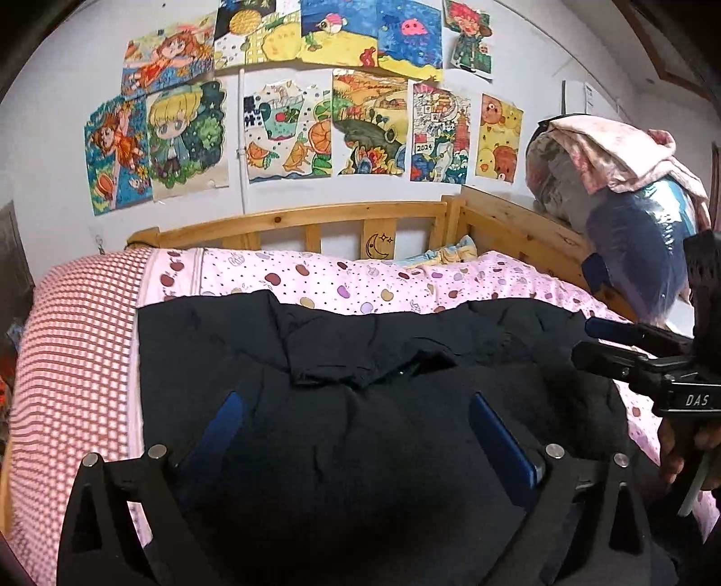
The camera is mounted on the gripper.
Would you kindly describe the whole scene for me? A black piece of clothing lies on a bed with pink printed bedding and a red-and-white checked fabric on the left. Behind it are a light wooden bed frame and a white wall covered in colorful drawings. Black gripper jaws with blue parts reach in from the bottom, and a hand holds another gripper on the right.
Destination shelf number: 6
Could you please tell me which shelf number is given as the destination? The destination is shelf number 6.
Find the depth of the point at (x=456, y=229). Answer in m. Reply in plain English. Seen from the camera, the point at (x=456, y=229) lies at a depth of 0.952 meters.
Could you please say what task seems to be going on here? Someone seems to be using hand-held grippers to fold or arrange a piece of clothing.
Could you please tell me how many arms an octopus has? Eight arms
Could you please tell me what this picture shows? It shows a black garment spread out on a bed, with gripper jaws at the edges of the view and colorful drawings on the wall behind.
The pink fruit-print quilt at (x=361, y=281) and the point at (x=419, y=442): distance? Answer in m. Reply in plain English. Straight-line distance, the pink fruit-print quilt at (x=361, y=281) to the point at (x=419, y=442): 0.266 meters.
